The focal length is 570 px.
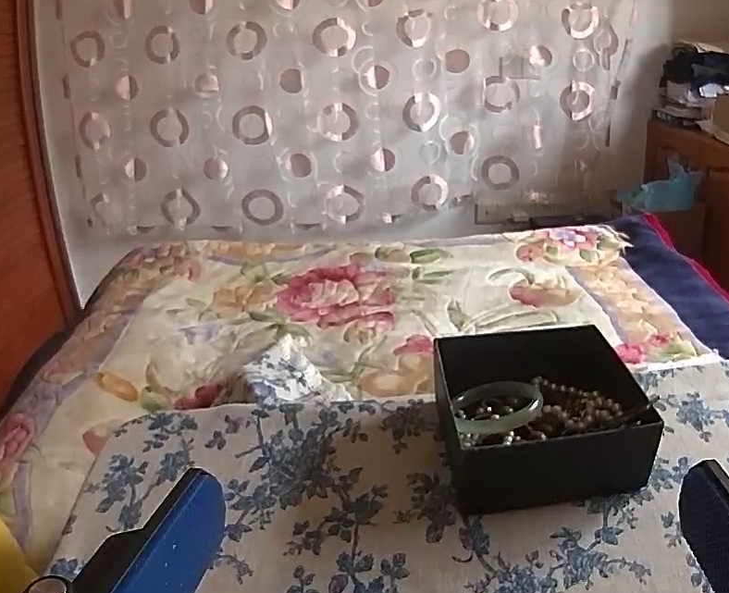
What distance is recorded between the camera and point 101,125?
1.990m

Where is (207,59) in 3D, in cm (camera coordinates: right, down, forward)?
(-60.3, -86.5, 192.7)

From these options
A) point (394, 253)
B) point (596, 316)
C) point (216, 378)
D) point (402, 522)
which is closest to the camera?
point (402, 522)

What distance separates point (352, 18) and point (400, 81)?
0.302 meters

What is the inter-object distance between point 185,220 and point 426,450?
1.988m

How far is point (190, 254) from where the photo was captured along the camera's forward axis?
1.428 m

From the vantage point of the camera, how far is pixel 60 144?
200.3cm

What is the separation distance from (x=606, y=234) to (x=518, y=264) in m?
0.323

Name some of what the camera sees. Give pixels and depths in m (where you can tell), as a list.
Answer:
- pale green bangle (497, 405)
- floral quilt (362, 309): 1.204 m
- black open box (549, 462): 0.306 m

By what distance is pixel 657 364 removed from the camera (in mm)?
894

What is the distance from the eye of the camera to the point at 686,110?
1.895m

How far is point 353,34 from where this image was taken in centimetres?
192.6

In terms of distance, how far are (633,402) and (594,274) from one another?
3.357 feet

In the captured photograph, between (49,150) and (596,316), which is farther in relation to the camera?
(49,150)

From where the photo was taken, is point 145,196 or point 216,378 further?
point 145,196

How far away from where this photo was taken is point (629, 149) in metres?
2.134

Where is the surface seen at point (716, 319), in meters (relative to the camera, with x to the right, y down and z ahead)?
(0.732, 0.046, 1.028)

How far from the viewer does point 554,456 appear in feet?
0.999
